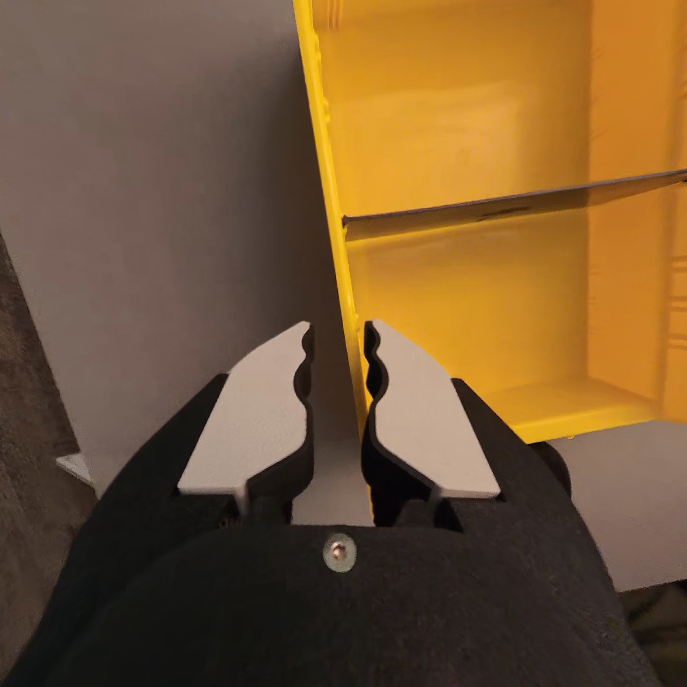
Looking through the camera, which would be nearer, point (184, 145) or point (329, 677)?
point (329, 677)

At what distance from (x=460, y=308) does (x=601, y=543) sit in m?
0.27

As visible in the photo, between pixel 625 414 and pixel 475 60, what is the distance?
0.832ft

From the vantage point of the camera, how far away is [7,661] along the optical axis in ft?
3.57

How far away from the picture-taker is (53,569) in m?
1.04

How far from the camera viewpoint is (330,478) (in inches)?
9.64

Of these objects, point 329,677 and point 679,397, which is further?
point 679,397

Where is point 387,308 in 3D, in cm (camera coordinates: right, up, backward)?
(3.2, 2.6, -21.9)

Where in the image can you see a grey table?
(162, 181)

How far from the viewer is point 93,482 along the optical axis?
9.01 inches

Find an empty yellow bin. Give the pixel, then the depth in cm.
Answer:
[326, 162], 11.7 cm

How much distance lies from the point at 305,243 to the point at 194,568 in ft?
0.64

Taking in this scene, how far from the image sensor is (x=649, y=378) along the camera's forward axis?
19.7 cm

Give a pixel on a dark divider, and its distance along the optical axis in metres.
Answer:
(526, 198), 0.157 metres

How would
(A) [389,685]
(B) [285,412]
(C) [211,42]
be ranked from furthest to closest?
(C) [211,42]
(B) [285,412]
(A) [389,685]

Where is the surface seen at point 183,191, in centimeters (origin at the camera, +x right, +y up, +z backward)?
(-10.6, 10.0, -19.6)

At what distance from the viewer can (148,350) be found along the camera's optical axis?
213 millimetres

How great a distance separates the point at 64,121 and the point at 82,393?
0.18 m

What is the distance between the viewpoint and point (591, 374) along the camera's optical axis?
9.30 inches

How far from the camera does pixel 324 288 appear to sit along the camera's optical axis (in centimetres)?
21.6
